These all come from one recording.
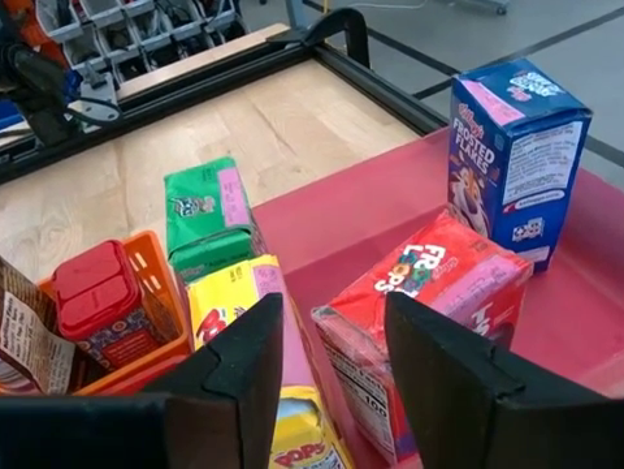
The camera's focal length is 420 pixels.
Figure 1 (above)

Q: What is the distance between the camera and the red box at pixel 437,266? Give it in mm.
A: 155 mm.
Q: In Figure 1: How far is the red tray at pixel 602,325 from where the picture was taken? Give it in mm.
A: 254 mm.
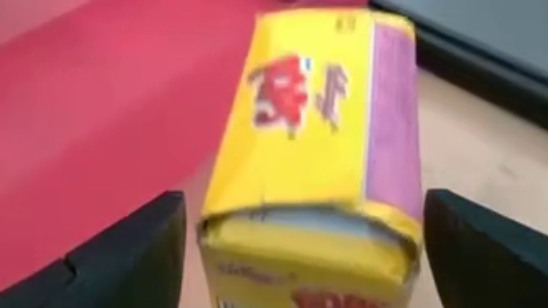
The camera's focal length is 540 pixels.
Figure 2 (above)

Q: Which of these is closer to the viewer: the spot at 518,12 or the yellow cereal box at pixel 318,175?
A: The yellow cereal box at pixel 318,175.
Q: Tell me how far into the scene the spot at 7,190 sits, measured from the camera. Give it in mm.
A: 173 mm.
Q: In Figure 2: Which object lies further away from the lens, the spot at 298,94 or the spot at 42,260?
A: The spot at 42,260.
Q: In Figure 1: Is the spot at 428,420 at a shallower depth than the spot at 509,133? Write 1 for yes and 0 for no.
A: 1
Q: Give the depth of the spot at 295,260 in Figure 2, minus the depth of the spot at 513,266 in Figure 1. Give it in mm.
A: -62 mm.
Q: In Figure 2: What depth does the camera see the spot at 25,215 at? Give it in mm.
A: 185 mm.
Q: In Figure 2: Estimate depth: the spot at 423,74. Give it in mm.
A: 308 mm.
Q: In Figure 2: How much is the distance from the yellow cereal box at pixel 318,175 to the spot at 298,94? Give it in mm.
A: 22 mm.
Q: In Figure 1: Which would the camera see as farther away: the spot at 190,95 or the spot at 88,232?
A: The spot at 190,95.
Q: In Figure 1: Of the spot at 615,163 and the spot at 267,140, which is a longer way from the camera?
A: The spot at 615,163.
